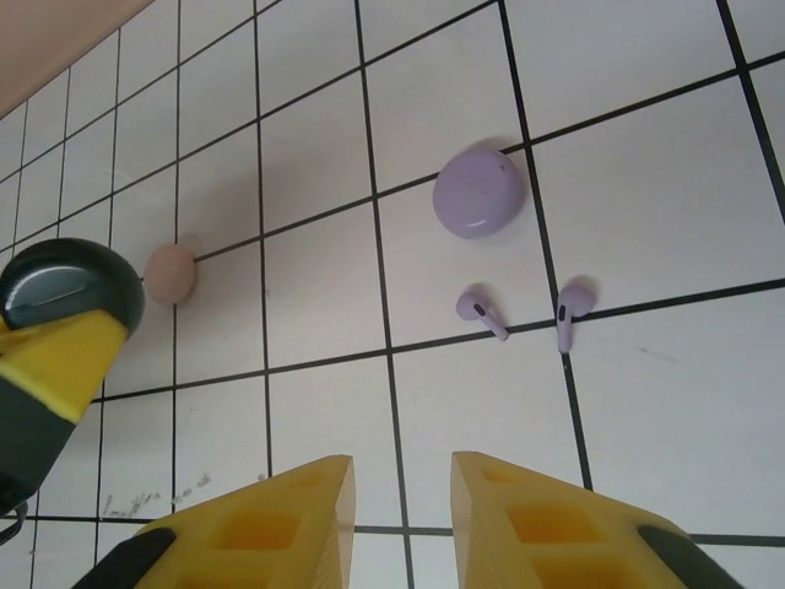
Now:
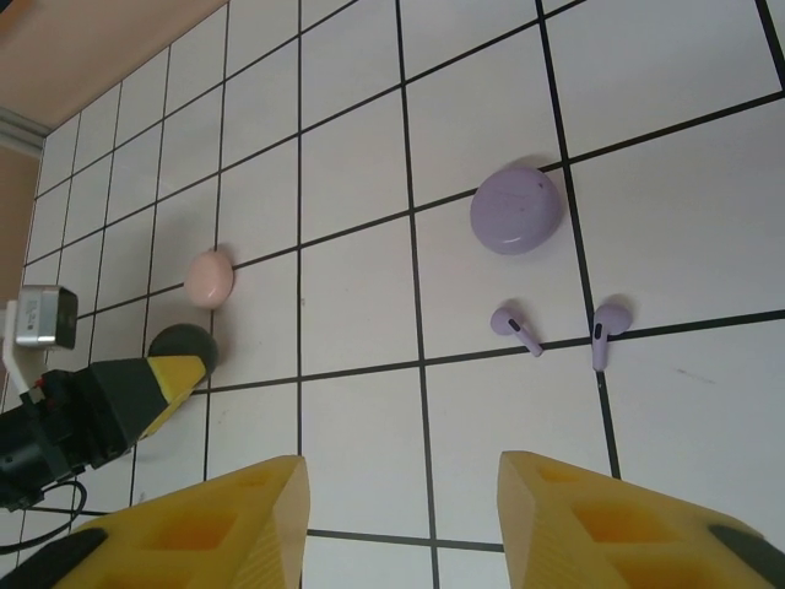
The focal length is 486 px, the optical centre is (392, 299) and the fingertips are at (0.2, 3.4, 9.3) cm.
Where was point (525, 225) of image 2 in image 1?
[488, 208]
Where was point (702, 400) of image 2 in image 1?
[663, 379]
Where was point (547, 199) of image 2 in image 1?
[509, 181]
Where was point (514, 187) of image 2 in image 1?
[476, 169]
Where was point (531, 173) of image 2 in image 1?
[493, 155]
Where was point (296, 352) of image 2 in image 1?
[262, 345]
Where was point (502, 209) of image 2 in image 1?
[465, 192]
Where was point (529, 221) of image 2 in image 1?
[492, 204]
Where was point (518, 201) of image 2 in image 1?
[480, 184]
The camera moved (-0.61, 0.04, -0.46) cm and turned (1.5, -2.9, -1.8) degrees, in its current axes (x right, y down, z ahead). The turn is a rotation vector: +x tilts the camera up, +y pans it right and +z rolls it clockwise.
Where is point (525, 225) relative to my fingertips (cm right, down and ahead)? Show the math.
In image 1: (488, 208)
Lens distortion: small
Corrected for the turn = (488, 208) rotated by (-1.5, 2.9, 1.8) degrees = (516, 224)
Disparity in x = 516 - 525 = -9 px, too small to triangulate
Depth by eye ~ 25.4 cm
Right of the camera = (x - centre x) * depth / focal length = (525 - 392) * 25.4 / 486 = 7.0 cm
Down from the camera = (y - centre y) * depth / focal length = (225 - 299) * 25.4 / 486 = -3.9 cm
From the fingertips = (right, down, depth) - fingertips = (7.0, -3.9, 25.4) - (0.2, 3.4, 9.3) = (6.8, -7.3, 16.1) cm
If I closed now, would that point be between the fingertips? no
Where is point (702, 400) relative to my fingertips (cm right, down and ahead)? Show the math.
In image 1: (663, 379)
Lens distortion: small
Corrected for the turn = (663, 379) rotated by (-1.5, 2.9, 1.8) degrees = (695, 404)
Disparity in x = 695 - 702 = -7 px, too small to triangulate
Depth by eye ~ 21.3 cm
Right of the camera ~ 13.8 cm
Down from the camera ~ 4.5 cm
From the fingertips = (right, down, depth) - fingertips = (13.8, 4.5, 21.3) - (0.2, 3.4, 9.3) = (13.6, 1.1, 12.0) cm
If I closed now, would that point be between the fingertips? no
